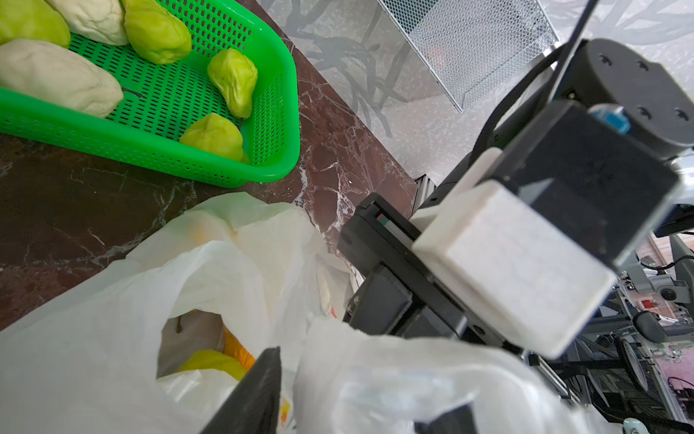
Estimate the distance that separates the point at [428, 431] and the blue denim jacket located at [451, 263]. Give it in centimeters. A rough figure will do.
Not found
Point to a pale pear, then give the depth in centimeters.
[194, 331], 28 centimeters
